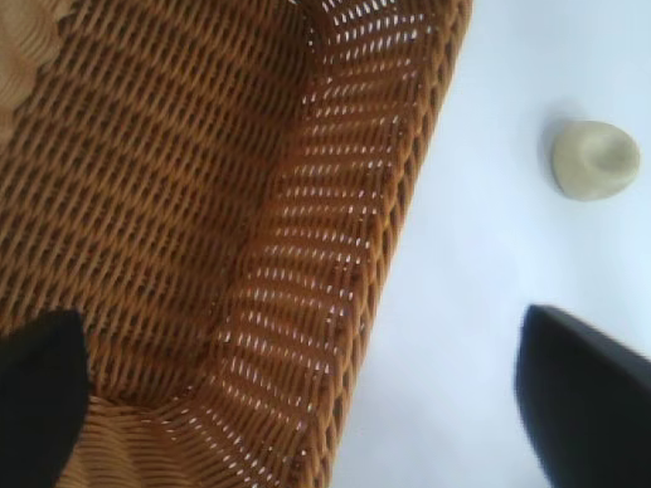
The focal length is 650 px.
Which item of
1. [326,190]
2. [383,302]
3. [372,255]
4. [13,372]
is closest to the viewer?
[13,372]

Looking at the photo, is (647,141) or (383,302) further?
(647,141)

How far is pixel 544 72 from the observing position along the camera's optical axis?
0.462m

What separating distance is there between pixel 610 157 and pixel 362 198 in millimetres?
262

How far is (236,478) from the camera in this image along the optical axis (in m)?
0.256

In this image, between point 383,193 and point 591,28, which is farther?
point 591,28

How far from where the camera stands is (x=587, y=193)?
46.2 centimetres

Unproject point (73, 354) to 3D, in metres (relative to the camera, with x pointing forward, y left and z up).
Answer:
(0.109, 0.042, -0.018)

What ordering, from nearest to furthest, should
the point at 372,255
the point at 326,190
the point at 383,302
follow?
the point at 372,255 → the point at 326,190 → the point at 383,302

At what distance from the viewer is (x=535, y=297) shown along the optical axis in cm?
46.0

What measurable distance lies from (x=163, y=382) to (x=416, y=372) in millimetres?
170

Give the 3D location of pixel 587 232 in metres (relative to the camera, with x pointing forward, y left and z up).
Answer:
(0.489, -0.194, 0.009)

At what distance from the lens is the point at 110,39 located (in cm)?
28.1

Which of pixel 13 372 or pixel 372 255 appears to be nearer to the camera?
pixel 13 372

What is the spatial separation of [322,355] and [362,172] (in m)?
0.079

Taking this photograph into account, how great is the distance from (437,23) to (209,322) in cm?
17.0

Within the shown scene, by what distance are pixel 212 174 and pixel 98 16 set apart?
0.085 meters

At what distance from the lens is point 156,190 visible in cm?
29.5

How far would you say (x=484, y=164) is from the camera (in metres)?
0.435

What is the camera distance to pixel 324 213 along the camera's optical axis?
29.2 cm

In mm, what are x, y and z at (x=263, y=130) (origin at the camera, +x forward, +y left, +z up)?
(327, 31, 58)

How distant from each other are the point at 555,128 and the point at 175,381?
322 mm

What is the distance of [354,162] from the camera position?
28.7cm
